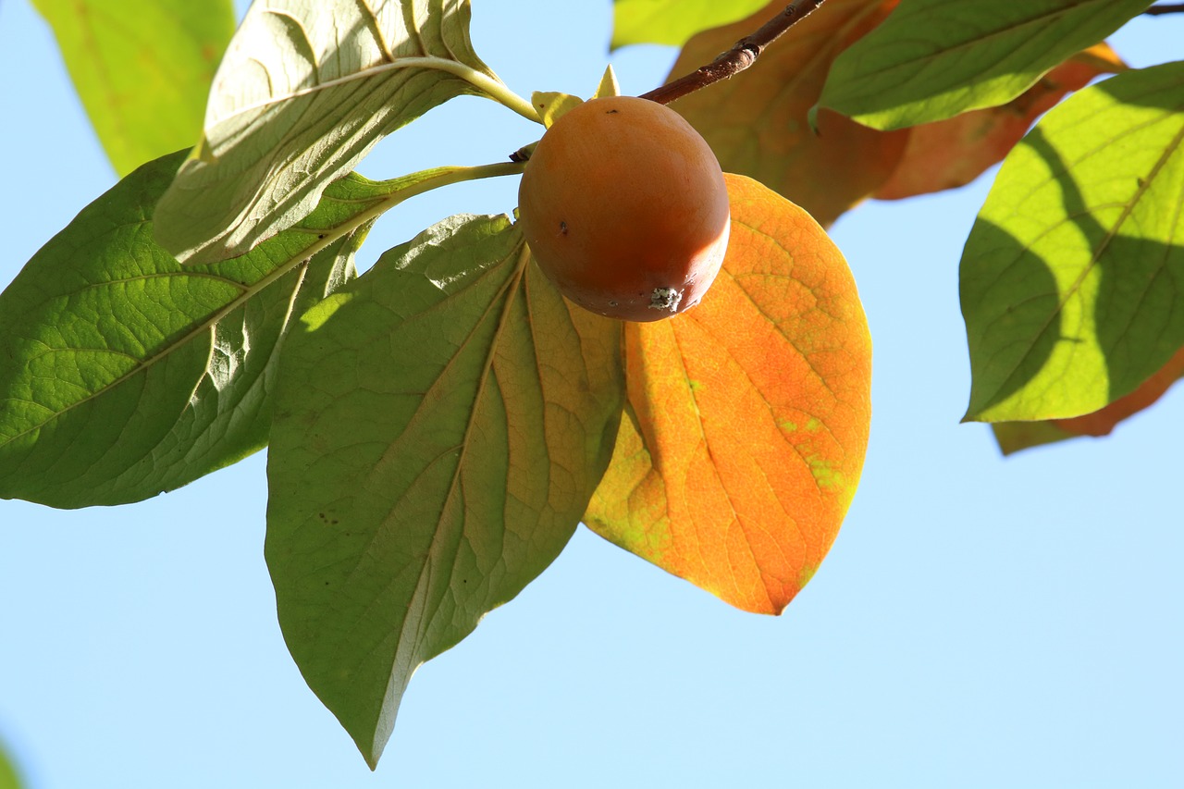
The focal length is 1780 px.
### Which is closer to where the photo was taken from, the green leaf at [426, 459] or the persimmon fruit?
persimmon fruit

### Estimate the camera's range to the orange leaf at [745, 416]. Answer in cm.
50

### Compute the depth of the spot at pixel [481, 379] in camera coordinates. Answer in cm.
50

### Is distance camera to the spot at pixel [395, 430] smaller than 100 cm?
yes

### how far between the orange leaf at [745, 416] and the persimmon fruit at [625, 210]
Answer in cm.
11

